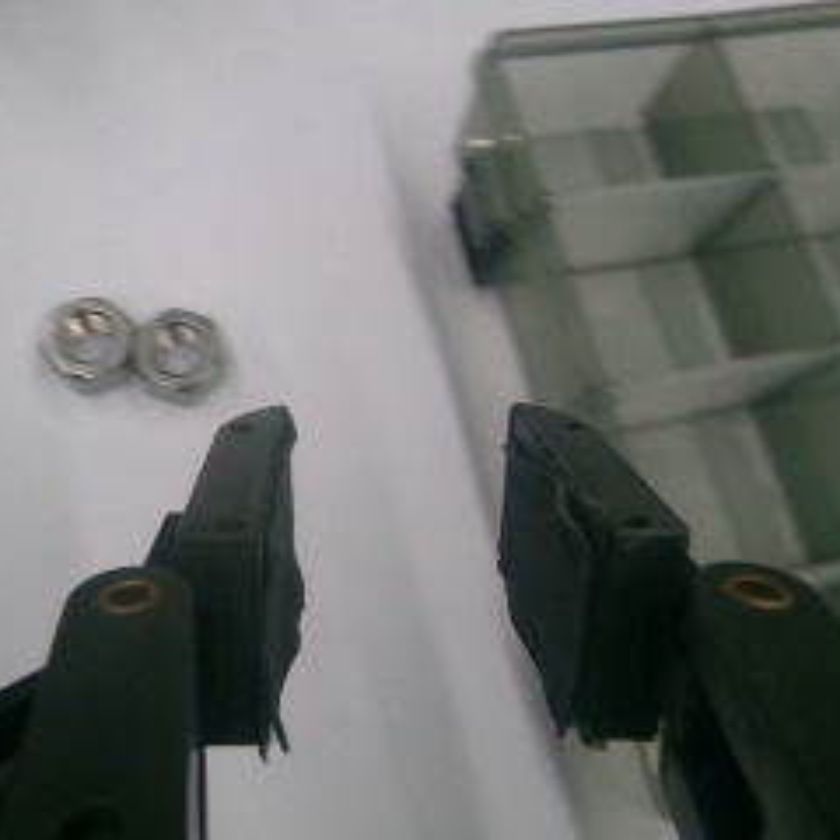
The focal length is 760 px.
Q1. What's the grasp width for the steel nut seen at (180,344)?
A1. 23 mm.

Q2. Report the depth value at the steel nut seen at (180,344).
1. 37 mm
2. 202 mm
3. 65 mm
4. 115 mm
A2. 2

